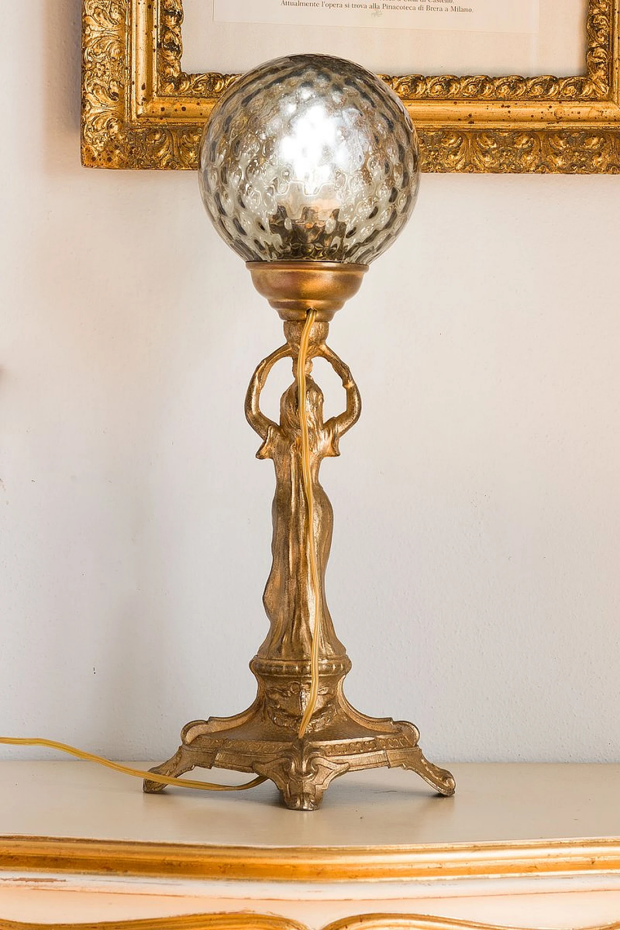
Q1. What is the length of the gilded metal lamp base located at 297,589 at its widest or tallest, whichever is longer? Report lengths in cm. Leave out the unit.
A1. 35.9

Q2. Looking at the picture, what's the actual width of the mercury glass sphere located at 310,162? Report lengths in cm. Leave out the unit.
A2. 13.9

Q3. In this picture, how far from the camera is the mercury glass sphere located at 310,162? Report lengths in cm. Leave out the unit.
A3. 102.1

